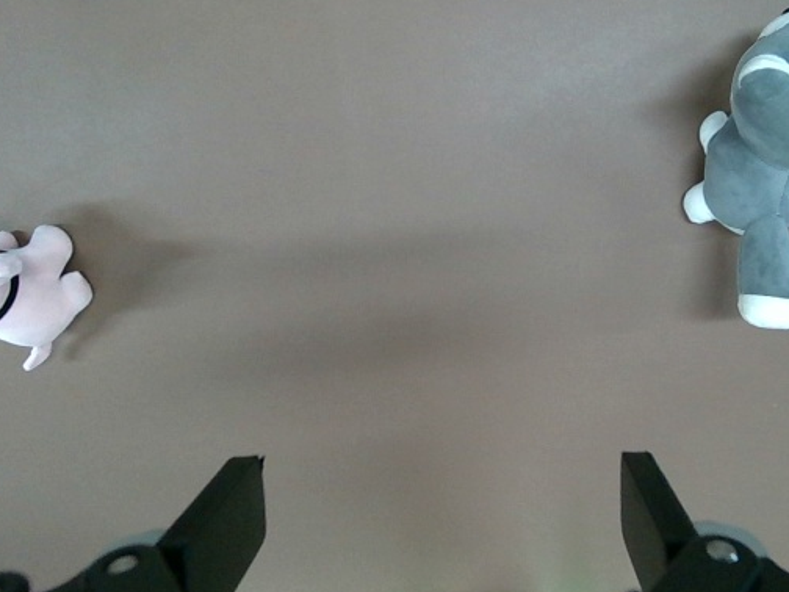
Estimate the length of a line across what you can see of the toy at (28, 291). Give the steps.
Physical span ≈ 12.8 cm
Endpoints: (4, 233), (51, 345)
Span in pixels = √((51 − 4)² + (345 − 233)²) = 121 px
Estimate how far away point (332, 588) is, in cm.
70.5
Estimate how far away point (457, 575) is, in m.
0.699
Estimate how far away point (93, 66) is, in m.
0.610
